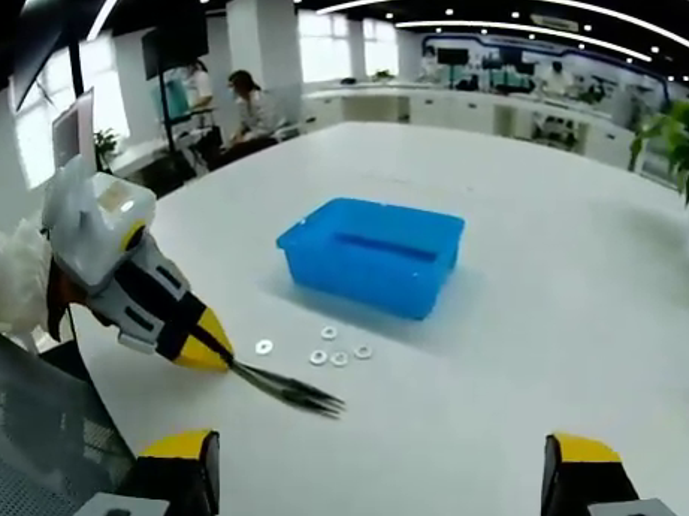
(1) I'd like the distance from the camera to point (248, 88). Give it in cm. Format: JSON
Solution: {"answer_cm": 201.9}
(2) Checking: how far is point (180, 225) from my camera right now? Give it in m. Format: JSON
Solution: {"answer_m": 0.530}
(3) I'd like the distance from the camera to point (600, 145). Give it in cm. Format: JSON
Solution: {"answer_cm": 172.9}
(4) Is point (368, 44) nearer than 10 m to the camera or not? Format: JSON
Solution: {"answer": true}
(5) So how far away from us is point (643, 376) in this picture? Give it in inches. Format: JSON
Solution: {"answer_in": 6.7}
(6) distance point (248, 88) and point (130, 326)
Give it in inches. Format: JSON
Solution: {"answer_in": 90.7}
